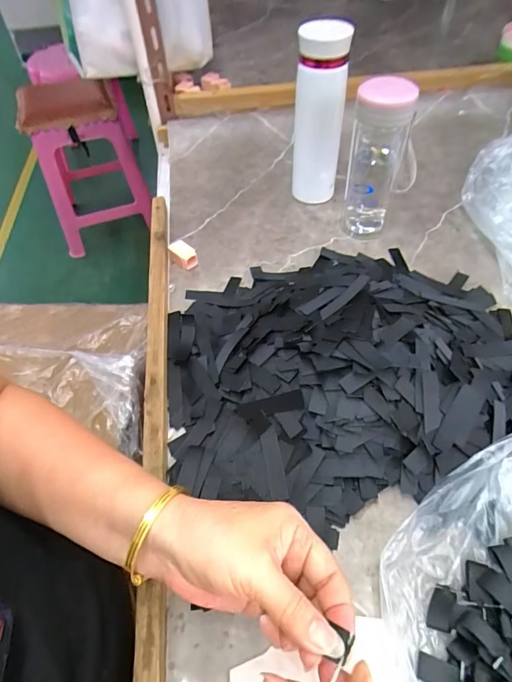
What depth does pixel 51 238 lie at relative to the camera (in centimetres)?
160.4

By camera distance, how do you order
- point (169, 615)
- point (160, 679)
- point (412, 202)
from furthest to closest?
point (412, 202), point (169, 615), point (160, 679)

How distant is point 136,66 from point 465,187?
59.1cm

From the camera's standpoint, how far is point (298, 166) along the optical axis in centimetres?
65.6

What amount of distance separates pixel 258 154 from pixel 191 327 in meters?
0.430

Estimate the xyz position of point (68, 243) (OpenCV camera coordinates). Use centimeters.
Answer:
(-71.3, -37.0, 159.3)

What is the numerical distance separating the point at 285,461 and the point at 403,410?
0.377 ft

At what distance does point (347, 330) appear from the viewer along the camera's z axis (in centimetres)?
39.2

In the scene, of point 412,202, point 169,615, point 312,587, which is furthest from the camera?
point 412,202

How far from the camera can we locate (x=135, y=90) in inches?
64.26

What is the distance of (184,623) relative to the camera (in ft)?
1.071

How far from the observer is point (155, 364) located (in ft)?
1.457

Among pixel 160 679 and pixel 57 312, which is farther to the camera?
pixel 57 312

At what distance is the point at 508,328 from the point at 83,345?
0.641 m

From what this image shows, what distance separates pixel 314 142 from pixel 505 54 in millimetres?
512

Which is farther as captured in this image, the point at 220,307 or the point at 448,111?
the point at 448,111

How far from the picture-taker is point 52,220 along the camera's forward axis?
1.565 meters

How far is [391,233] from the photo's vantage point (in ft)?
1.955

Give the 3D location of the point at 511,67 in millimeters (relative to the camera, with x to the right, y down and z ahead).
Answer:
(490, -524, 805)

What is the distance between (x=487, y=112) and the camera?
2.573 ft

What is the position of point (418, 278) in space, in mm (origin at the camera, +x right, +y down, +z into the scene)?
(206, -79, 534)

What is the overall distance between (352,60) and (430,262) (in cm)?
66.4

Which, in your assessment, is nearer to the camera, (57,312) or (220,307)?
(220,307)
